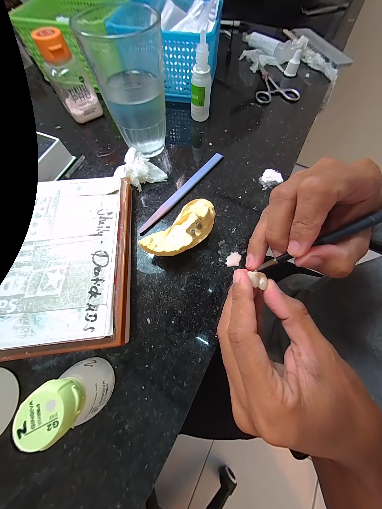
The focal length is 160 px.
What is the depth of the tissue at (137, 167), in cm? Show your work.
Edges: (125, 155), (166, 180)
True size: about 5.4 cm
Apparent size = sqrt((166 - 125)^2 + (180 - 155)^2) = 48 px
Distance = focal length * true size / apparent size = 160 * 5.4 / 48 = 18.0 cm
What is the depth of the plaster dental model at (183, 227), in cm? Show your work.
Edges: (147, 253), (212, 204)
True size: about 7.1 cm
Apparent size = sqrt((212 - 147)^2 + (253 - 204)^2) = 81 px
Distance = focal length * true size / apparent size = 160 * 7.1 / 81 = 14.0 cm
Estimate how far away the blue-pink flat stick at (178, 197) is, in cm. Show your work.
Edges: (139, 233), (220, 154)
True size: about 12.5 cm
Apparent size = sqrt((220 - 139)^2 + (233 - 154)^2) = 113 px
Distance = focal length * true size / apparent size = 160 * 12.5 / 113 = 17.7 cm
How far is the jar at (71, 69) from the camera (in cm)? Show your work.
Edges: (39, 27), (92, 120)
True size: about 13.0 cm
Apparent size = sqrt((92 - 39)^2 + (120 - 27)^2) = 107 px
Distance = focal length * true size / apparent size = 160 * 13.0 / 107 = 19.4 cm
